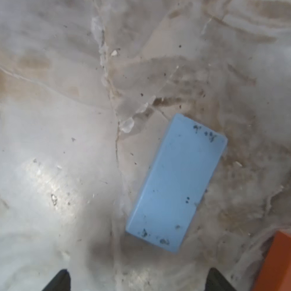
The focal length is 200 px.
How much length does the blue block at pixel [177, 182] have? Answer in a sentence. I'd put the blue block at pixel [177, 182] at 61 mm.
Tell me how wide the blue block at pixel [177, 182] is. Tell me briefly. 30 mm, roughly.
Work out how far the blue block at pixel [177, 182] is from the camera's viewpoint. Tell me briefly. About 98 mm.
